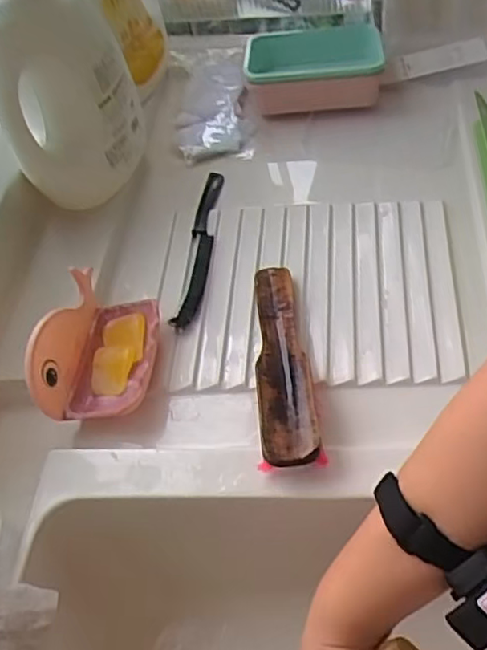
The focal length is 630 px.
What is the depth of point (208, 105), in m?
0.792
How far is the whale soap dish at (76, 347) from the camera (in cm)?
57.8
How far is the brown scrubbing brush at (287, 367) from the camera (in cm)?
56.4
